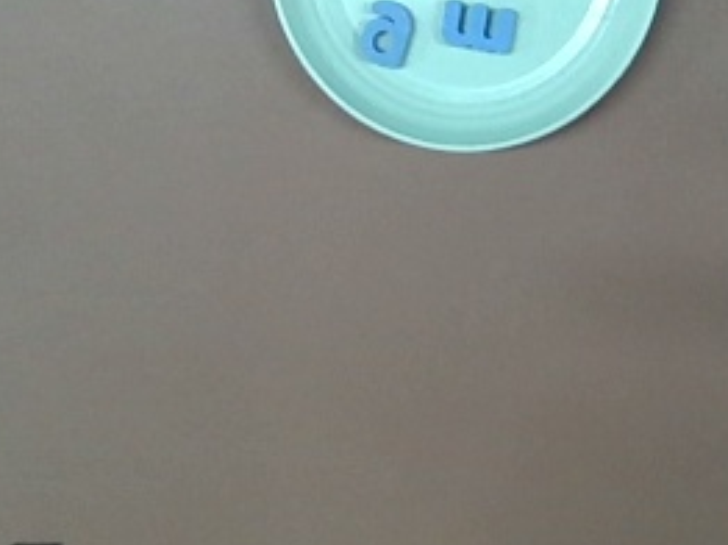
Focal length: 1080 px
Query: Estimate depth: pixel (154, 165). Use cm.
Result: 60.8 cm
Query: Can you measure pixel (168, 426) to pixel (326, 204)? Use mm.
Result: 165 mm
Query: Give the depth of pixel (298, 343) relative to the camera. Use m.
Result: 0.623 m
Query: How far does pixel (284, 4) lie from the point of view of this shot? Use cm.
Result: 54.8 cm
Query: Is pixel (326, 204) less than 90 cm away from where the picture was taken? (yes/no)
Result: yes
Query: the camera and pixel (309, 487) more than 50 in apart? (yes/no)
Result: no
